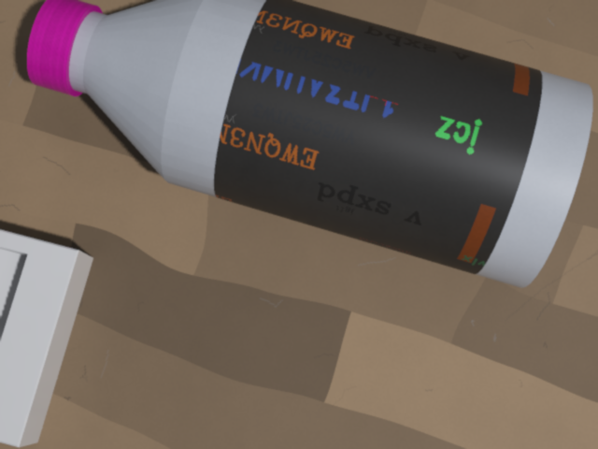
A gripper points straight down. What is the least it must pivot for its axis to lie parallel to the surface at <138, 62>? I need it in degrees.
57°
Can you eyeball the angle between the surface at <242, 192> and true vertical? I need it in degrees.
18°
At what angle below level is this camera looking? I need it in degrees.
80°
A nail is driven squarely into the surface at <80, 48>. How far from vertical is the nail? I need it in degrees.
13°
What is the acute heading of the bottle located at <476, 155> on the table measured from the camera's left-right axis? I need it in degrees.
17°
